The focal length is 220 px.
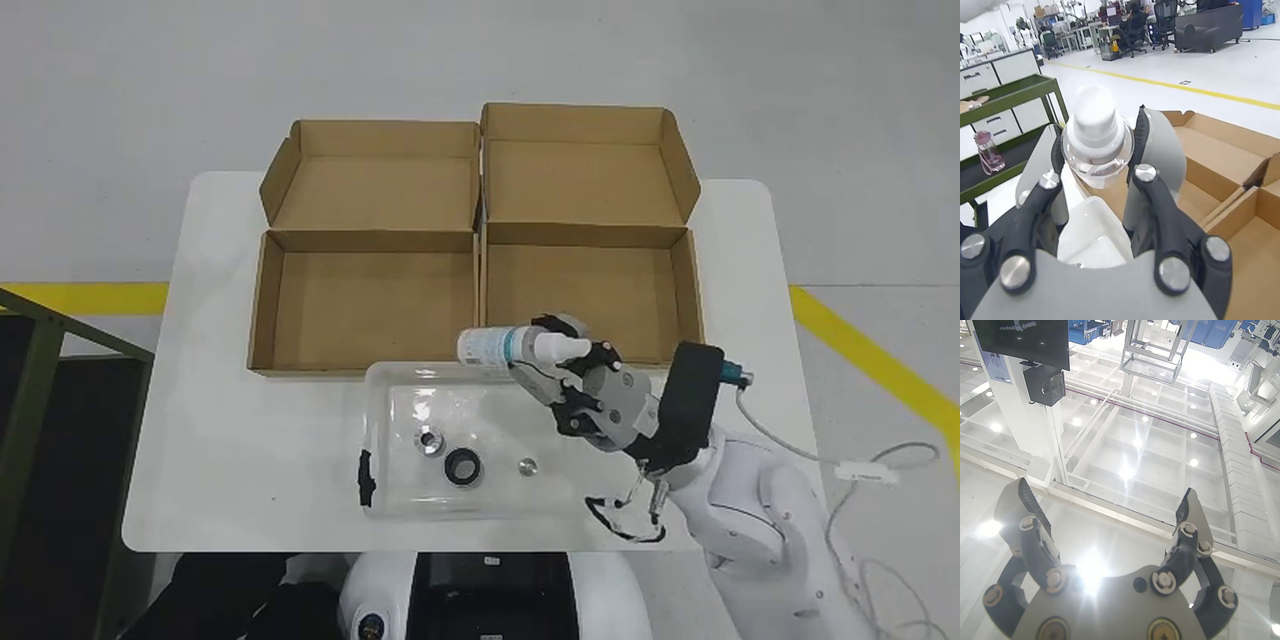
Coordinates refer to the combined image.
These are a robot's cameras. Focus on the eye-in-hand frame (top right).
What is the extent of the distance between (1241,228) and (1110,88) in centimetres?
272.1

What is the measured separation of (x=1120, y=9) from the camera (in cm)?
391.1

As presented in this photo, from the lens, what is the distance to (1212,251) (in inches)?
2.88

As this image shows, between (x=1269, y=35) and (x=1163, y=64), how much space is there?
175.4 cm

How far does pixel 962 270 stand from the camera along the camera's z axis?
0.064 m

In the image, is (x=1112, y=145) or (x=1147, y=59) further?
(x=1147, y=59)

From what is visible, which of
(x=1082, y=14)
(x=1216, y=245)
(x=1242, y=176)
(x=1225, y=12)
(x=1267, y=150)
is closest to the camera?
(x=1216, y=245)

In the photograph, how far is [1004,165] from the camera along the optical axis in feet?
3.548

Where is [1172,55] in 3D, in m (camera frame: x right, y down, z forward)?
(0.890, -1.774, 3.465)

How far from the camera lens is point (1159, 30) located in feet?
13.143

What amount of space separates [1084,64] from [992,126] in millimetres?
3179

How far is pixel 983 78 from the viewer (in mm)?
1545

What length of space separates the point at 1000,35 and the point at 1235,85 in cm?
564.5

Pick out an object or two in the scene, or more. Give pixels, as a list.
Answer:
- green metal cart (1004, 91)

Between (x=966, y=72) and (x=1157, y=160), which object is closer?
(x=1157, y=160)

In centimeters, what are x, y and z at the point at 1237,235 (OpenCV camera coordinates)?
(19.7, 12.7, 38.9)

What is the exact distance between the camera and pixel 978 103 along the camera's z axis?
0.934 m

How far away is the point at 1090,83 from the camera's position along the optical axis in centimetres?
323.0
